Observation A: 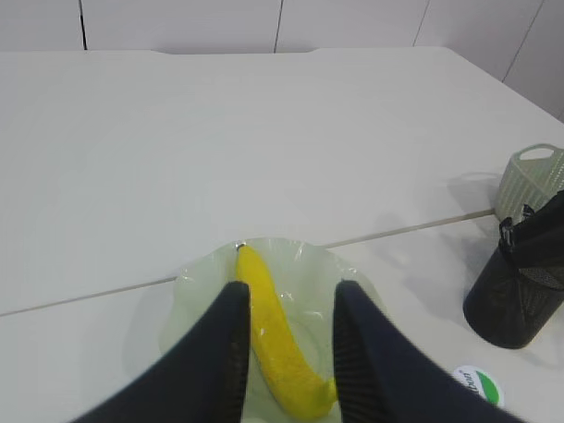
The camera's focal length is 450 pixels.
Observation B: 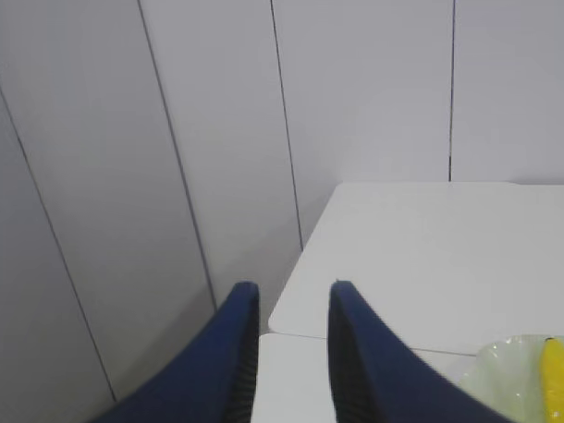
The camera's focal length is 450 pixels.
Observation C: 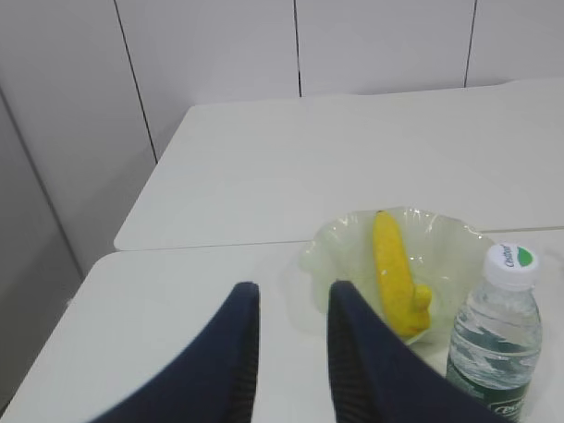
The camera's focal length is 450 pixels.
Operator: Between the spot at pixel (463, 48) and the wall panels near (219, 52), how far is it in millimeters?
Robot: 574 millimeters
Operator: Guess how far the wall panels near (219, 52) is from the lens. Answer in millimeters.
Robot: 1076 millimeters
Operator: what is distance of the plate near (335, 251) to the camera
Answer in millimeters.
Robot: 554 millimeters
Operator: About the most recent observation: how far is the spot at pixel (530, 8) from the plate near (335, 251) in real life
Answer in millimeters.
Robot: 826 millimeters
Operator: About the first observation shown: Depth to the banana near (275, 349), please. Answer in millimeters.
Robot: 423 millimeters
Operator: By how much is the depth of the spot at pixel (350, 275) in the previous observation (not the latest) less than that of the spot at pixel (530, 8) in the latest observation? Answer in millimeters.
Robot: 186 millimeters
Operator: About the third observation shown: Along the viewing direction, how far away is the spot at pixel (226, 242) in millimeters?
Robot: 646 millimeters
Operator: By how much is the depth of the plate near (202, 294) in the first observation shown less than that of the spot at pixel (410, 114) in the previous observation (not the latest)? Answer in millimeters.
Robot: 612 millimeters
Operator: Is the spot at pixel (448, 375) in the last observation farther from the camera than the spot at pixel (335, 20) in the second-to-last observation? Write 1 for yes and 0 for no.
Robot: 0
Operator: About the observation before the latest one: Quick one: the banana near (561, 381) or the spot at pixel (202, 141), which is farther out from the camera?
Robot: The spot at pixel (202, 141)
